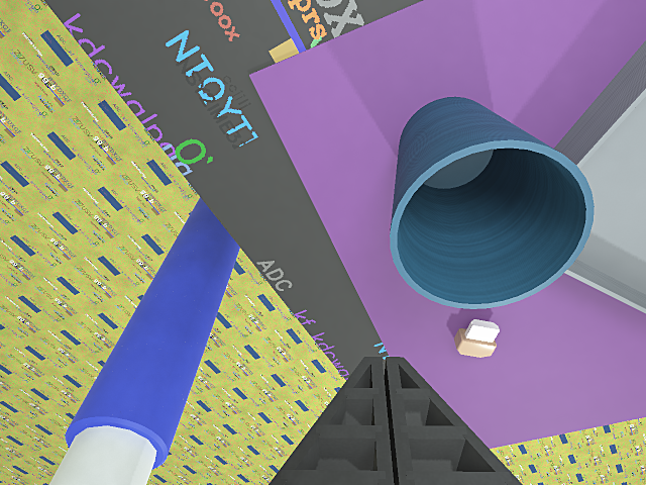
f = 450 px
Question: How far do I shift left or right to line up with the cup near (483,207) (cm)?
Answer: 6.5 right

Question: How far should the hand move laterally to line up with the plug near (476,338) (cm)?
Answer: 8.6 right

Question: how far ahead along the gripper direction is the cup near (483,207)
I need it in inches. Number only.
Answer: 5.2

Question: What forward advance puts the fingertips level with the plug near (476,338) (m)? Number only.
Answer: 0.148

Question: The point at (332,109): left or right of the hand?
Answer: left

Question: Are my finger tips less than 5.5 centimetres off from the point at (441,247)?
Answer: no

